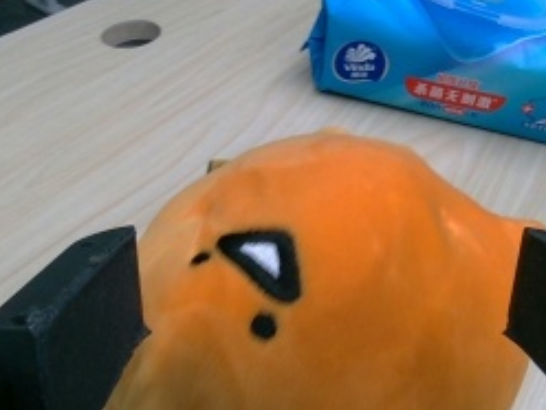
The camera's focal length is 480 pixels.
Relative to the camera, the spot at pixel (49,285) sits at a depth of 7.1 cm.
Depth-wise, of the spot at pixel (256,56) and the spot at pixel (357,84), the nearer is the spot at pixel (357,84).
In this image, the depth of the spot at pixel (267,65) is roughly 37.1 cm.
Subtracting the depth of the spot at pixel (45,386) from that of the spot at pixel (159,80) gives 29.5 cm.
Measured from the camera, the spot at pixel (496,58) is 27.3 cm away.
